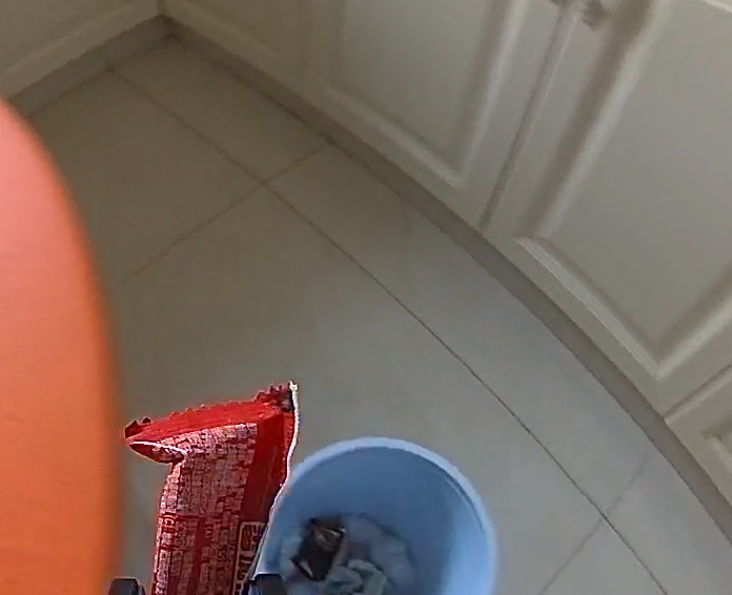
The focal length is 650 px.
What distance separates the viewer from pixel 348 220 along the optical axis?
1.133 m

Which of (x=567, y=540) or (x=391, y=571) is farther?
(x=567, y=540)

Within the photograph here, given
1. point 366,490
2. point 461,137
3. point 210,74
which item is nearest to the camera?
point 366,490

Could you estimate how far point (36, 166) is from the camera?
22.5 centimetres

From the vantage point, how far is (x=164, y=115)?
1220 mm

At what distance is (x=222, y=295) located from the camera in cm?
101.9

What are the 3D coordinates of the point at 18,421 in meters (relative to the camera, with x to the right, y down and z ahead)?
(-0.104, 0.035, 0.172)

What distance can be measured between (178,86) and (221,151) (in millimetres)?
221

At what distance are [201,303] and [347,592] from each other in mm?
500

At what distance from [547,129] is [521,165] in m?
0.087

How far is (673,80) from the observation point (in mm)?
632

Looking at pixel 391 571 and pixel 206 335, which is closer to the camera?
pixel 391 571

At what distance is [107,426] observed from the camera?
17.6 centimetres

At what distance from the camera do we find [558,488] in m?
0.942

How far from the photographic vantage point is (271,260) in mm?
1067

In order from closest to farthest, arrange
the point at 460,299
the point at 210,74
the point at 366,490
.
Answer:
the point at 366,490 < the point at 460,299 < the point at 210,74

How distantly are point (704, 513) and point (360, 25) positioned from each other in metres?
0.943

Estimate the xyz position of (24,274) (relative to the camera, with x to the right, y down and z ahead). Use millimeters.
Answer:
(-114, -11, 198)

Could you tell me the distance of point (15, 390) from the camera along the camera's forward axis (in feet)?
0.579

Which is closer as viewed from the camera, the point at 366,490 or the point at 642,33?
the point at 642,33

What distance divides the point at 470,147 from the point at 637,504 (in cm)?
60.0

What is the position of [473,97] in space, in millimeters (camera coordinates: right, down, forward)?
(161, -282, 878)

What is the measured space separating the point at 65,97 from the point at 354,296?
2.482 feet
